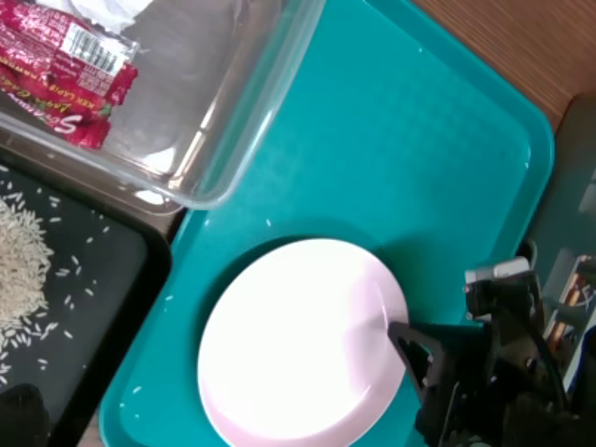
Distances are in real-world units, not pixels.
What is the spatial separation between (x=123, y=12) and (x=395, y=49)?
21.7 cm

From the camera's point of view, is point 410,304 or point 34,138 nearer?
point 34,138

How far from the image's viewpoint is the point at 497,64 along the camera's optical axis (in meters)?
0.457

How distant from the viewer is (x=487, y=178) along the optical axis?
0.460m

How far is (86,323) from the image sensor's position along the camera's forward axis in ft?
1.071

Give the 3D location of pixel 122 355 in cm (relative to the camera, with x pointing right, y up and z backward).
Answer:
(-12.3, -9.3, -32.8)

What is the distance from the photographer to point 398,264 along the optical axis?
42.9cm

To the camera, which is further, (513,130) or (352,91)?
(513,130)

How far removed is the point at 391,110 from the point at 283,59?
0.564 ft

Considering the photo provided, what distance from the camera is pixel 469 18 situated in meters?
0.438

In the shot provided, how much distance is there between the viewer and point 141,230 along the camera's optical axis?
0.334 meters

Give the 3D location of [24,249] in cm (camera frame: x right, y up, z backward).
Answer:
(-17.8, -1.7, -30.5)

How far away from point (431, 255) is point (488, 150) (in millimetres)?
113

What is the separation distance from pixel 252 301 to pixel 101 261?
0.116m

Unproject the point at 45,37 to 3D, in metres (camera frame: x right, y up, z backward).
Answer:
(-0.141, 0.104, -0.265)

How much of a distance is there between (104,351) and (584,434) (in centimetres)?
31.9

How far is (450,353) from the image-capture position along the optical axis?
1.095ft

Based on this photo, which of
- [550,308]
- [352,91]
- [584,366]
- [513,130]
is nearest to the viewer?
[584,366]

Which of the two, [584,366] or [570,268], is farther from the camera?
[570,268]

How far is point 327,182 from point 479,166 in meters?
0.160

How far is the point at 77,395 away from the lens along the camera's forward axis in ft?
1.071

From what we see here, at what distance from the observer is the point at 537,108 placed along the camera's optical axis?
0.455m

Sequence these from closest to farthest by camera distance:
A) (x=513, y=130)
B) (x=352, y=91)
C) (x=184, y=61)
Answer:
(x=184, y=61) → (x=352, y=91) → (x=513, y=130)
